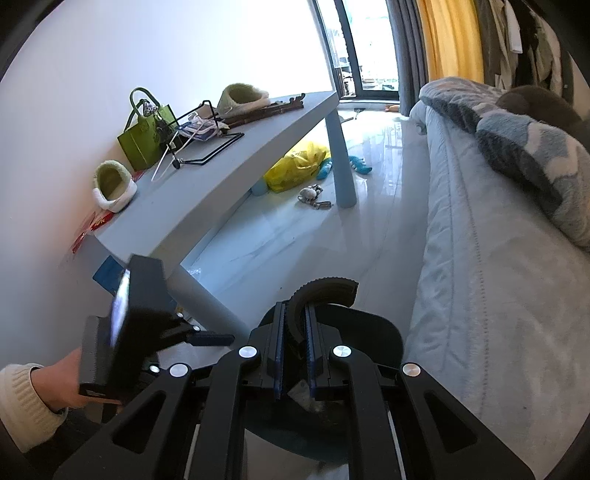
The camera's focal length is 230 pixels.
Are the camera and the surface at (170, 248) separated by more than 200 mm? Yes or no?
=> yes
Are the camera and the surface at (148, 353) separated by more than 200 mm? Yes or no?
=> no
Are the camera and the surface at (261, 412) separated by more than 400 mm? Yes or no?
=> no
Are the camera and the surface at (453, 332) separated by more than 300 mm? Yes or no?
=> no
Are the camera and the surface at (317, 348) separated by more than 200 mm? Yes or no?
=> no
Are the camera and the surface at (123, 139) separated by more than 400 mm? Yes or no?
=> yes
